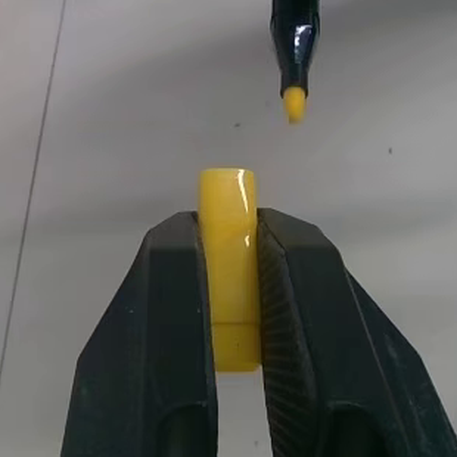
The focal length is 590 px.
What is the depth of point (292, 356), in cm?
6.8
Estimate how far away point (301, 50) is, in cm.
10.3
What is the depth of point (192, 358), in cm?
6.5
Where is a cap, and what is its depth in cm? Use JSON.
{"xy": [230, 257], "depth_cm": 9.2}
